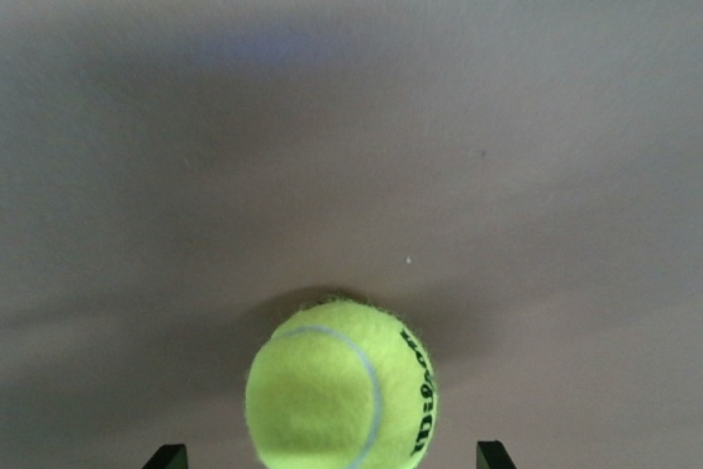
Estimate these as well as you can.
distance, fingertips to the tennis ball: 2.4 centimeters
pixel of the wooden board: Can't see any wooden board
